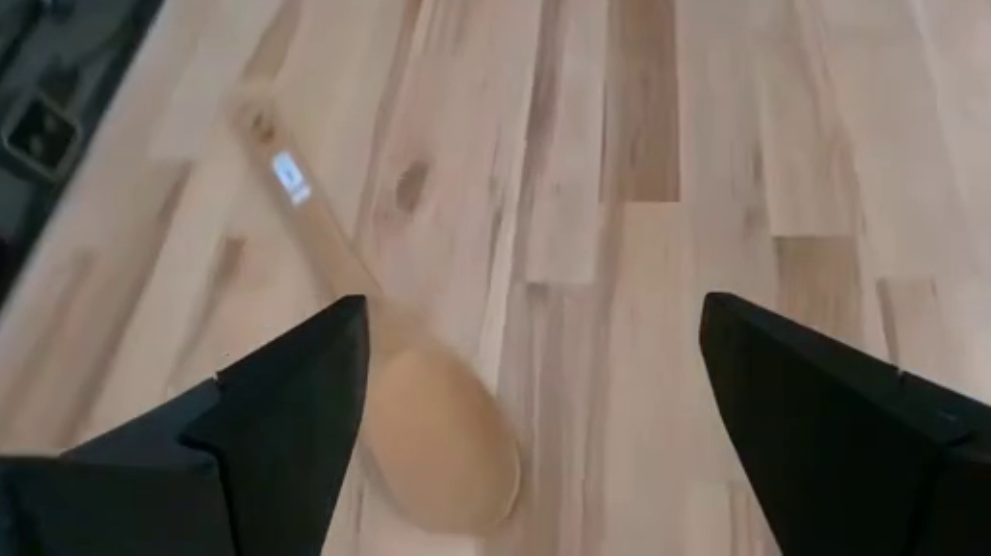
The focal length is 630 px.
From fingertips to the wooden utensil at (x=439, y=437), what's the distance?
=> ~20.7cm
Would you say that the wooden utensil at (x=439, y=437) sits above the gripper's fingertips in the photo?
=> no
